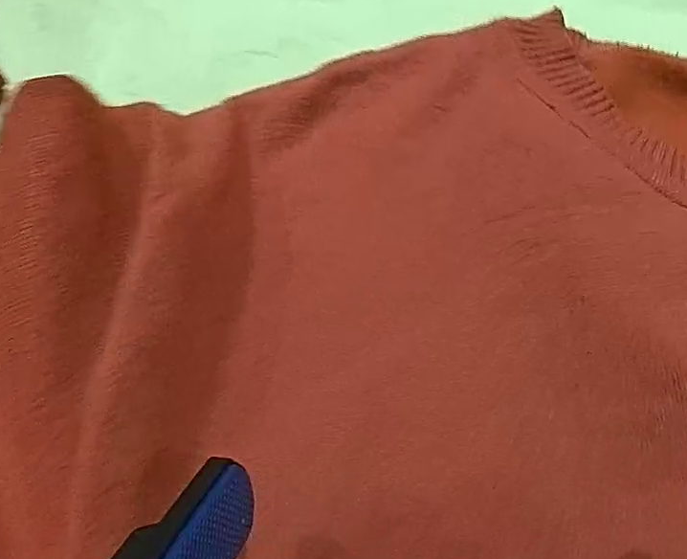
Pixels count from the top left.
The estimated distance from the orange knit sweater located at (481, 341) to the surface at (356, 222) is 5.3 centimetres.
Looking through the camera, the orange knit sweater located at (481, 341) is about 15.7 centimetres away.
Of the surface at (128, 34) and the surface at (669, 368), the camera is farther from the surface at (128, 34).
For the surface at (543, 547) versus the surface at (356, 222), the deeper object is the surface at (356, 222).
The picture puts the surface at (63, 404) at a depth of 14.0 centimetres.
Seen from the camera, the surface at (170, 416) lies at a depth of 14.4 centimetres.
